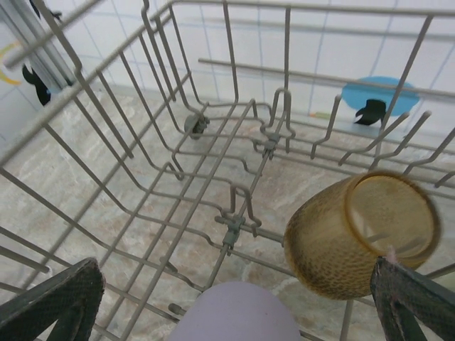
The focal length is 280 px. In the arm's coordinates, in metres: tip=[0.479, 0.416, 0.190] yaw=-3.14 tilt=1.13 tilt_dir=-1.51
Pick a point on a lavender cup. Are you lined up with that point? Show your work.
Lavender cup: at (238, 312)
Where the gripper would land if lowered vertically: (255, 319)
Error right in the picture ≈ -0.009 m
Error up in the picture ≈ 0.003 m
Picture right, in the arm's axes = (cos(yaw), sin(yaw)) = (cos(-3.14), sin(-3.14)) = (-1.000, -0.002)
Picture up, in the arm's axes = (-sin(yaw), cos(yaw)) = (0.002, -1.000)
Move = error right * picture right + error up * picture up = -0.009 * (-1.000, -0.002) + 0.003 * (0.002, -1.000) = (0.009, -0.003) m
Goal = tip + move = (0.479, 0.416) + (0.009, -0.003) = (0.488, 0.413) m
Length of the move = sqrt(0.009^2 + (-0.003)^2) = 0.009 m
Lined up (within 0.02 m)? 0.009 < 0.02, so yes
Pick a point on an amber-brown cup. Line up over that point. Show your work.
Amber-brown cup: at (355, 238)
Where the gripper would land if lowered vertically: (255, 319)
Error right in the picture ≈ 0.053 m
Error up in the picture ≈ 0.026 m
Picture right, in the arm's axes = (cos(yaw), sin(yaw)) = (cos(-3.14), sin(-3.14)) = (-1.000, -0.002)
Picture up, in the arm's axes = (-sin(yaw), cos(yaw)) = (0.002, -1.000)
Move = error right * picture right + error up * picture up = 0.053 * (-1.000, -0.002) + 0.026 * (0.002, -1.000) = (-0.053, -0.026) m
Goal = tip + move = (0.479, 0.416) + (-0.053, -0.026) = (0.426, 0.390) m
Length of the move = sqrt((-0.053)^2 + (-0.026)^2) = 0.059 m
Lined up to begin with (within 0.02 m)? 0.059 >= 0.02, so no
